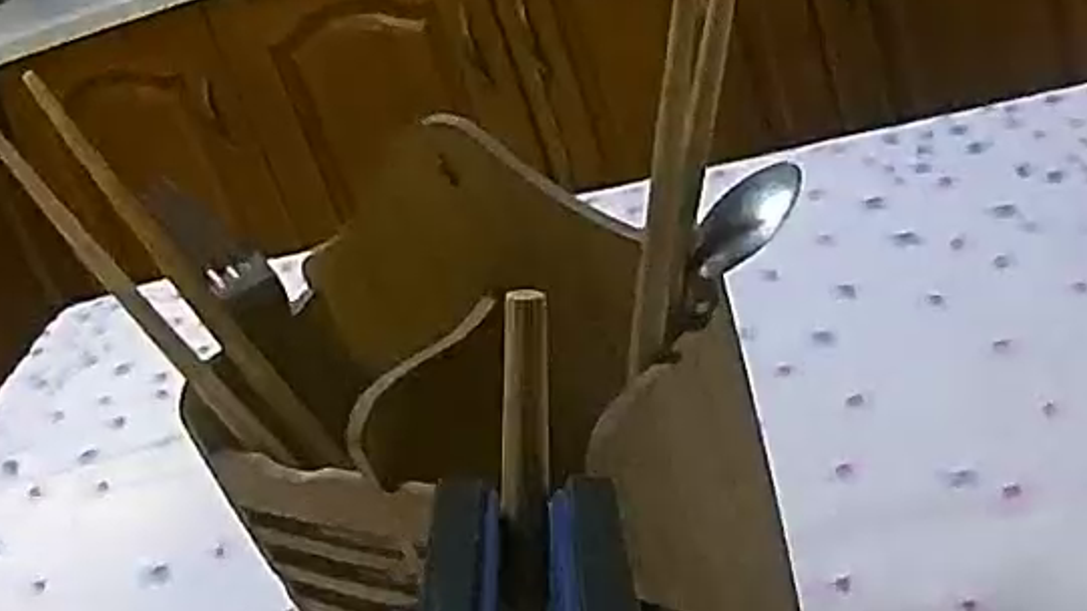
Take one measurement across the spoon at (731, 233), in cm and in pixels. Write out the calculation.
Physical size ≈ 3.9 cm
Edge pixels: (685, 289), (792, 161)
Apparent size = sqrt((792 - 685)^2 + (289 - 161)^2) = 167 px
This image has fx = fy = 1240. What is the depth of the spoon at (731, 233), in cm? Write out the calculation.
Distance = focal length * physical size / apparent size = 1240 * 3.9 / 167 = 29.0 cm
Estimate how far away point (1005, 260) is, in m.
0.49
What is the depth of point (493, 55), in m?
1.42
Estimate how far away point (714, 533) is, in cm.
30.0
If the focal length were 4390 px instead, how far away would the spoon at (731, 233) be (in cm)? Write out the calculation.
Distance = focal length * physical size / apparent size = 4390 * 3.9 / 167 = 102.5 cm
